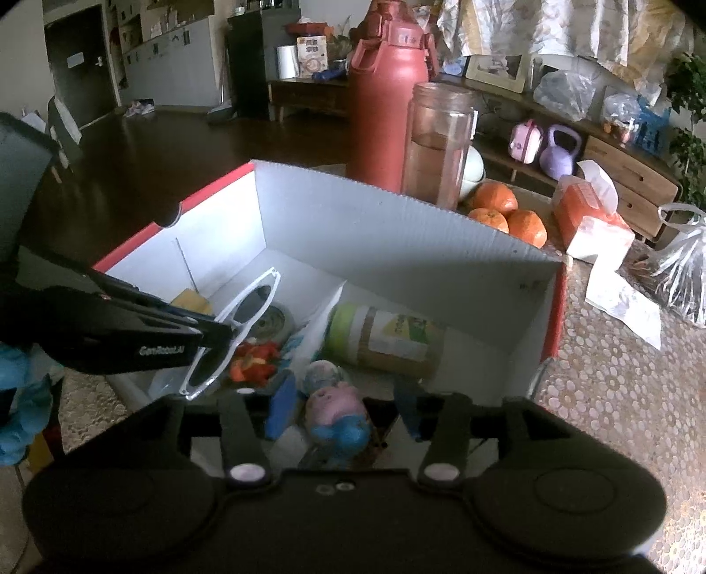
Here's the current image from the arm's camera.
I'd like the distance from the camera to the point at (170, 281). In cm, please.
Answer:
Around 25.4 centimetres
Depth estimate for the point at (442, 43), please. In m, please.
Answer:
Around 1.318 metres
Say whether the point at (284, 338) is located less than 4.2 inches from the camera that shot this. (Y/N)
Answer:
N
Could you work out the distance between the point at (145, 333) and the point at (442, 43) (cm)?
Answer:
Around 194.7 centimetres
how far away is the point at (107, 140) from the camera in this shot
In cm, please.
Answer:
Around 255.1 centimetres
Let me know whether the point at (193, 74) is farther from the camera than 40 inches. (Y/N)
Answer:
Y
